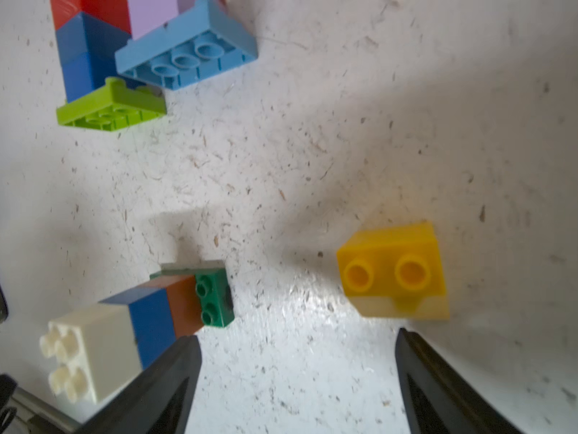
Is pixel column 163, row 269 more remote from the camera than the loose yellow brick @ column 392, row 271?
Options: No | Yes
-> Yes
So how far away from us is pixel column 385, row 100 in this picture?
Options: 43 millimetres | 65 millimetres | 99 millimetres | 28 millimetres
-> 99 millimetres
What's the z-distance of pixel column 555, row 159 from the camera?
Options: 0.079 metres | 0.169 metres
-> 0.079 metres
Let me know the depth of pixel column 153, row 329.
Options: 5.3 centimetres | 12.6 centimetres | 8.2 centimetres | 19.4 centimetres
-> 12.6 centimetres
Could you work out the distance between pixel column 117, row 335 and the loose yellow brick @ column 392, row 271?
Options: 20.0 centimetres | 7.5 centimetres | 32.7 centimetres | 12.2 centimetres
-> 12.2 centimetres
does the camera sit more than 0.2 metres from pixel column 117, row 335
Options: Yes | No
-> No
